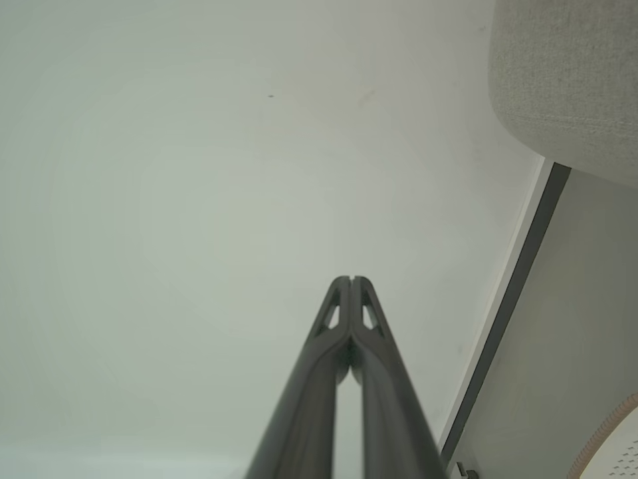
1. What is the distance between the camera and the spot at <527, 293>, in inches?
roughly 28 inches
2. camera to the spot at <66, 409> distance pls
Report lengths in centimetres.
roughly 88 centimetres
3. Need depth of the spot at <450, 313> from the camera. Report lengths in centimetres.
roughly 74 centimetres
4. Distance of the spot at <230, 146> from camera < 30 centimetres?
no
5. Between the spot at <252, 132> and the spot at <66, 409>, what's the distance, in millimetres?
roughly 899 millimetres
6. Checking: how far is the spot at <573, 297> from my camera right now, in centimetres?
roughly 57 centimetres
